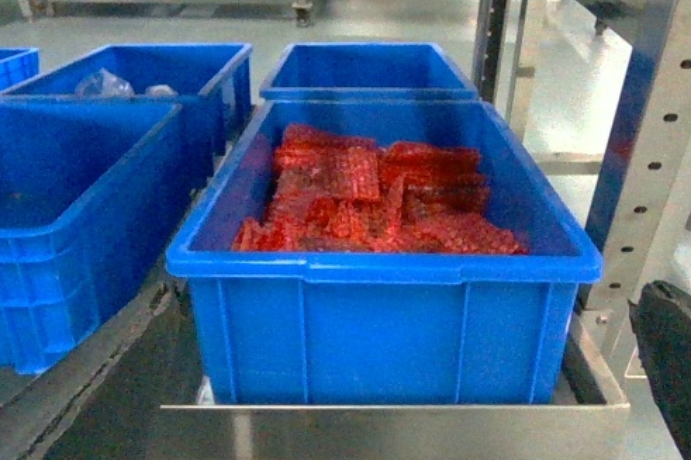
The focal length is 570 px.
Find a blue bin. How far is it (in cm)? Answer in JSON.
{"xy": [335, 328], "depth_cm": 46.9}
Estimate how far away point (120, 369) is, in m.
0.077
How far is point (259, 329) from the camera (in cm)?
47.1
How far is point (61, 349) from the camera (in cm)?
54.2
